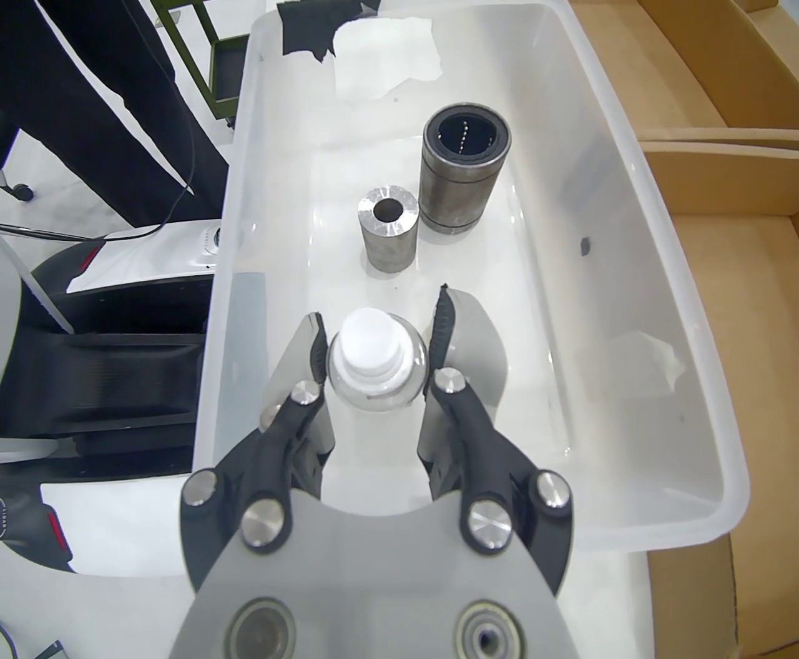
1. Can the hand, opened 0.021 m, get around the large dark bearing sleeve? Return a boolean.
False
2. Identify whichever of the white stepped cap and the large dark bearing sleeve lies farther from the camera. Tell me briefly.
I think the large dark bearing sleeve.
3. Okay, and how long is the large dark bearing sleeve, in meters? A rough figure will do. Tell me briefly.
It comes to about 0.08 m.
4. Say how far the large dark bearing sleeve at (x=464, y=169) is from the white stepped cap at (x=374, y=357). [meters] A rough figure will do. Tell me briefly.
Somewhere around 0.13 m.
